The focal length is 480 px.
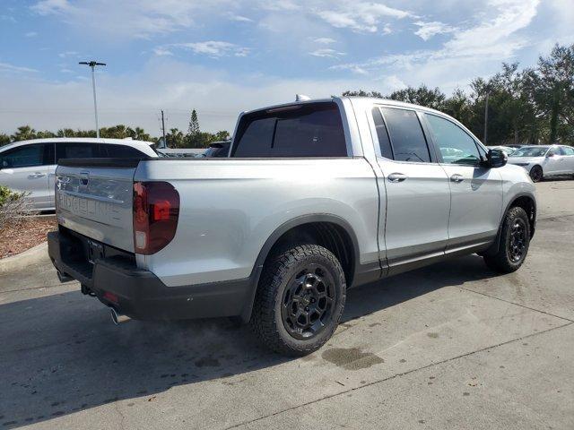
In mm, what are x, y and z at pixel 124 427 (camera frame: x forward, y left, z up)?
(2625, 897, -1173)

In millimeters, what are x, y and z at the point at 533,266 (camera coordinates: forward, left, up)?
(5926, -3061, -641)

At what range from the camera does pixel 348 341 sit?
12.2 feet

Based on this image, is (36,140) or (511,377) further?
(36,140)

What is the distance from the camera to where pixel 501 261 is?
5387 mm

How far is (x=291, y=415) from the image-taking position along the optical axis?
2719 millimetres

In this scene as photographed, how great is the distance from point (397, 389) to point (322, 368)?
542 mm

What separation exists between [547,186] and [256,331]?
1716 cm

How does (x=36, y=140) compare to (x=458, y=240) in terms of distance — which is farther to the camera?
(x=36, y=140)

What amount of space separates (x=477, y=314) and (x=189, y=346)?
8.24ft

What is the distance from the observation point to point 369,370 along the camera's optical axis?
3234 millimetres

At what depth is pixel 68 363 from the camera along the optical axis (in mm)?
3434

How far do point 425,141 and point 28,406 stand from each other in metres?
3.78

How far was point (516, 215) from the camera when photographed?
543cm

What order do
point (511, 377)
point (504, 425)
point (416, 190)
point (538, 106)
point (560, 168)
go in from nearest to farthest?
point (504, 425) → point (511, 377) → point (416, 190) → point (560, 168) → point (538, 106)

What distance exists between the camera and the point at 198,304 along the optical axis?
2889mm

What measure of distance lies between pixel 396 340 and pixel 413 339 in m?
0.14

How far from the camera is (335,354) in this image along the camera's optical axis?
11.5 feet

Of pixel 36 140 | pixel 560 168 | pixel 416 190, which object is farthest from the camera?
pixel 560 168

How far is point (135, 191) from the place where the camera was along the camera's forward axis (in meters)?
2.73

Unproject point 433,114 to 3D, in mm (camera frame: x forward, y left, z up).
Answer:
(4703, -1447, 996)

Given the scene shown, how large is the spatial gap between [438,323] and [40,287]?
14.0ft

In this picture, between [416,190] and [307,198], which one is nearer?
[307,198]
